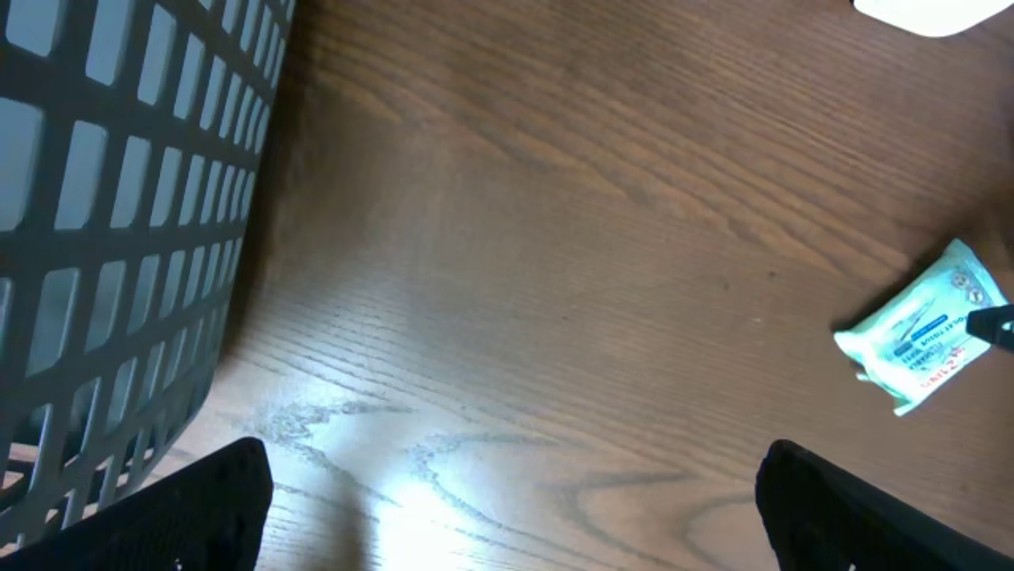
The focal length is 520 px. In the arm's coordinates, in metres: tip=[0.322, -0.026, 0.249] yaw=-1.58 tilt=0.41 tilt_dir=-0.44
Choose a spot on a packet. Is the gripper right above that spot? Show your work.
Packet: at (910, 343)
Going straight down, the gripper lands at: (440, 303)
Offset right in the picture ~ 0.358 m
Offset up in the picture ~ -0.034 m
Picture right, in the arm's axes = (cos(yaw), sin(yaw)) = (cos(-1.58), sin(-1.58)) = (-0.009, -1.000)
Picture up, in the arm's axes = (-sin(yaw), cos(yaw)) = (1.000, -0.009)
Move = offset right * picture right + offset up * picture up = 0.358 * (-0.009, -1.000) + (-0.034) * (1.000, -0.009) = (-0.037, -0.358) m
New position = tip + move = (0.322, -0.026) + (-0.037, -0.358) = (0.285, -0.384) m
Distance to move = sqrt((-0.037)**2 + (-0.358)**2) = 0.360 m
Lined up (within 0.02 m)? 0.360 >= 0.02, so no
